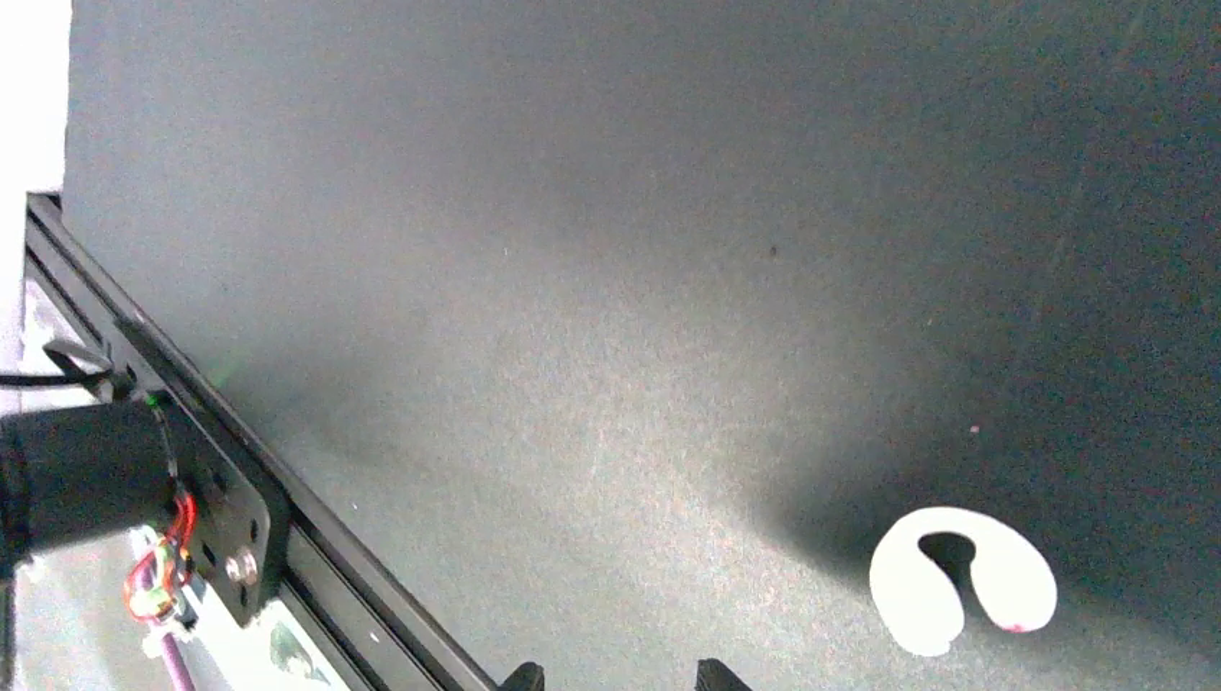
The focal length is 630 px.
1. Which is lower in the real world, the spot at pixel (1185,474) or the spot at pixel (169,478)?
the spot at pixel (1185,474)
